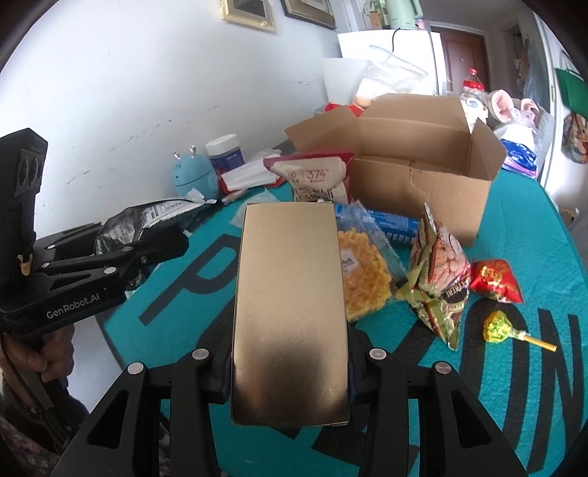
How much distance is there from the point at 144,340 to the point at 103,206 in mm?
285

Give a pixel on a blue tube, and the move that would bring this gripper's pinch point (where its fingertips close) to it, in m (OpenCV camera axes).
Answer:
[391, 224], offset (0.101, -0.063, 0.082)

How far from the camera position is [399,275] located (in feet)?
0.595

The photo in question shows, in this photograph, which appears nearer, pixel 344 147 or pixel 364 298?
pixel 364 298

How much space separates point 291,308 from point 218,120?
560 millimetres

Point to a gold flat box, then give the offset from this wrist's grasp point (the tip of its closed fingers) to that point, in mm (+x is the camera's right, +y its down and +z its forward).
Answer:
(290, 305), offset (-1, -14, -39)

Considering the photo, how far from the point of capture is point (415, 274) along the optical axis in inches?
4.85

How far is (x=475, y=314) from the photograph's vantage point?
0.481 feet

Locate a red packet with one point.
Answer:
(495,280)

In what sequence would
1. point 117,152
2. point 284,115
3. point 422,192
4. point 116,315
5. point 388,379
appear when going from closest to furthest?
point 388,379
point 422,192
point 116,315
point 117,152
point 284,115

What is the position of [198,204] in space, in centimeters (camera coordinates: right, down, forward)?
(-6.2, -3.2, 14.3)

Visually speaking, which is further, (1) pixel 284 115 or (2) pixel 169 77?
(1) pixel 284 115

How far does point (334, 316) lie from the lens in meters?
0.088

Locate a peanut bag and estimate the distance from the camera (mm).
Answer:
(439, 268), 127 mm

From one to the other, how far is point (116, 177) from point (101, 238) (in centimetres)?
30.9

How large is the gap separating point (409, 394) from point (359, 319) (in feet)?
0.391

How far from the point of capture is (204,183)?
0.376 meters

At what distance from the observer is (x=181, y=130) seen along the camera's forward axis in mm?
412

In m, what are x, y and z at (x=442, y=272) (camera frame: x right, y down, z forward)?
(0.102, 0.015, 0.126)

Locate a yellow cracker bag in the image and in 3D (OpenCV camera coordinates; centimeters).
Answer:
(364, 275), at (6.0, 2.0, 17.4)

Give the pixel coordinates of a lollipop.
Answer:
(499,326)

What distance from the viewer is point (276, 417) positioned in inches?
2.72

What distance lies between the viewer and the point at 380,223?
21.3cm
